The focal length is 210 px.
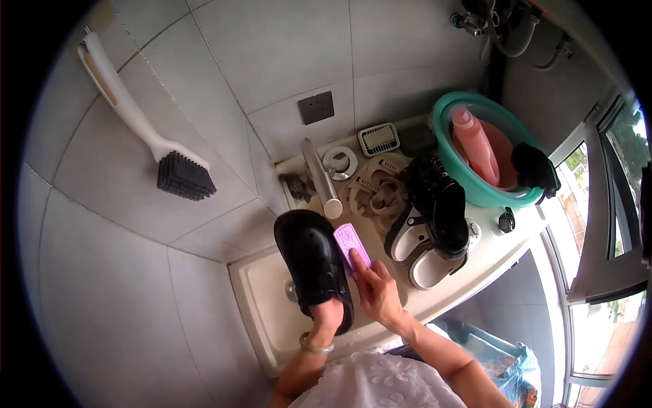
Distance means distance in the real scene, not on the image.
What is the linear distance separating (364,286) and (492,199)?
0.406 m

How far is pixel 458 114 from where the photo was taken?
15.95 inches

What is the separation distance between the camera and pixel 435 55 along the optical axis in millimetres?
414

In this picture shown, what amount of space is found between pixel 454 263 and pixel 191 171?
1.926 ft

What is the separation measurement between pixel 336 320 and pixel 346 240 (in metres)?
0.145

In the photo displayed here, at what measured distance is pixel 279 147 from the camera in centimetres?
57.0

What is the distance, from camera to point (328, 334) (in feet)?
1.065

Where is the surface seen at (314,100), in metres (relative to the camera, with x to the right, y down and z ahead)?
(-0.056, -0.286, 0.468)

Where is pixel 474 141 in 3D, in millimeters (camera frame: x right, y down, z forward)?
(342, -183, 417)

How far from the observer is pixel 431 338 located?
31.7 centimetres

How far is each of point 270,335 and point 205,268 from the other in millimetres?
259

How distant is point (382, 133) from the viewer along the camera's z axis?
24.46 inches

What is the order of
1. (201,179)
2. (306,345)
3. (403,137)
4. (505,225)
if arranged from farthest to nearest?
(403,137)
(505,225)
(306,345)
(201,179)

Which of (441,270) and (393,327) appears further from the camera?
(441,270)

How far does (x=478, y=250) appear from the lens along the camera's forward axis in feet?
1.689

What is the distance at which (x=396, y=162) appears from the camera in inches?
22.74

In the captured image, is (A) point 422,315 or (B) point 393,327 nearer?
(B) point 393,327

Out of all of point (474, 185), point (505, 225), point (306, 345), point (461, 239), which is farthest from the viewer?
point (505, 225)

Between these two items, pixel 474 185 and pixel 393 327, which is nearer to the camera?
pixel 393 327

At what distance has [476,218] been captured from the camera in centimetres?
53.8

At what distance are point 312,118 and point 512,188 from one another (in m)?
0.636

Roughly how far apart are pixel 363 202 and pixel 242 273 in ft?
1.326

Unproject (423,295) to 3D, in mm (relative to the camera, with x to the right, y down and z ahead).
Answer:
(232, 218, 502)
